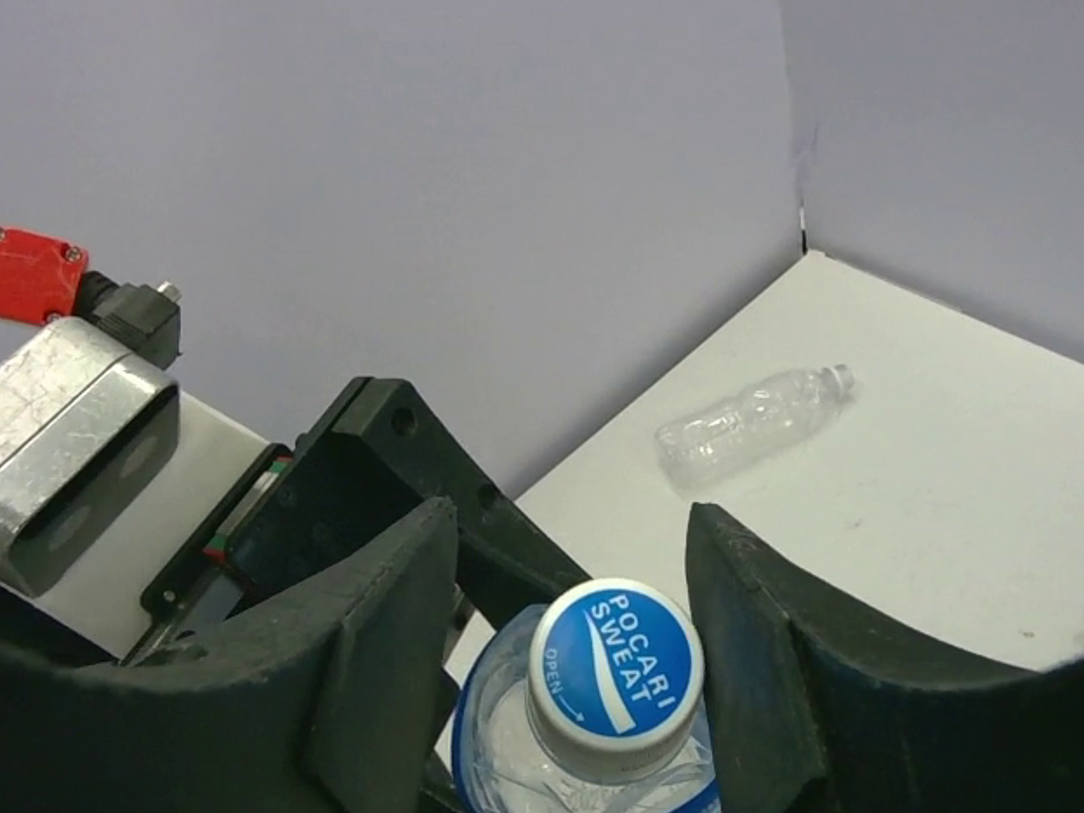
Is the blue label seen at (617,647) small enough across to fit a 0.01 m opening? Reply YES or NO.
NO.
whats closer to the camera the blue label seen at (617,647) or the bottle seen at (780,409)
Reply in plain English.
Between the bottle seen at (780,409) and the blue label seen at (617,647), the nearer to the camera turns out to be the blue label.
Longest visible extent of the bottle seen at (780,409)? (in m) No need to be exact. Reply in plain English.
The physical length of the bottle seen at (780,409) comes to roughly 0.22 m.
